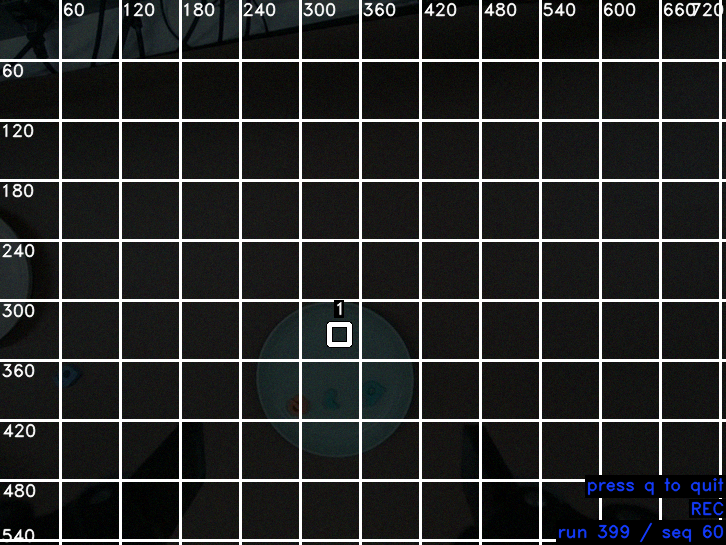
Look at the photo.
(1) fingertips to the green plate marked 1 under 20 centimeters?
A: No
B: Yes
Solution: A
